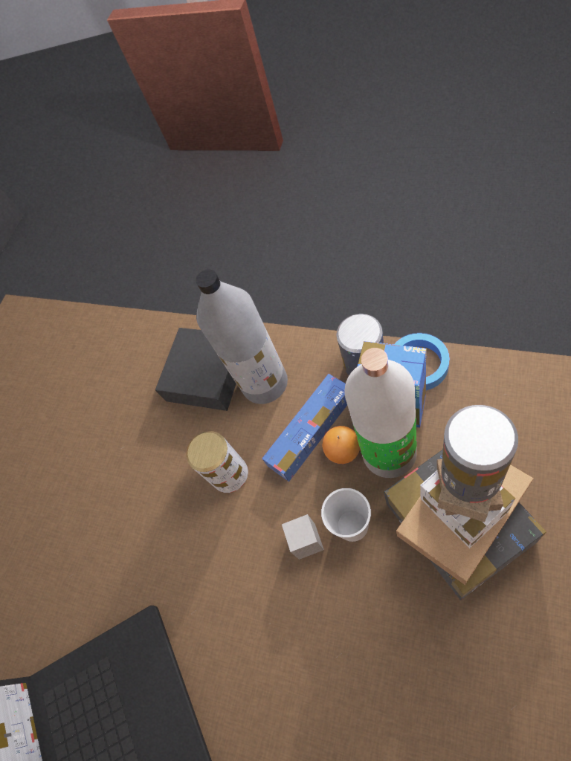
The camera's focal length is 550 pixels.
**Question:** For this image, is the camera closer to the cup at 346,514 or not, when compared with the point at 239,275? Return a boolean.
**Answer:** True

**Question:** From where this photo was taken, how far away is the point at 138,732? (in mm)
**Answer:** 775 millimetres.

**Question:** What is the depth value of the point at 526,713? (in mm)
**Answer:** 697 millimetres.

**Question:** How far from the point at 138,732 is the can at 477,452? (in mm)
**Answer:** 639 millimetres.

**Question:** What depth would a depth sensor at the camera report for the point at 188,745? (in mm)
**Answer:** 754 millimetres.

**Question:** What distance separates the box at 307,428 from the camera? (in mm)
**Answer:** 900 millimetres.

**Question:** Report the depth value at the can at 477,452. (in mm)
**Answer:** 505 millimetres.

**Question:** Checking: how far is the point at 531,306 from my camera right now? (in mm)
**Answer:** 1946 millimetres.

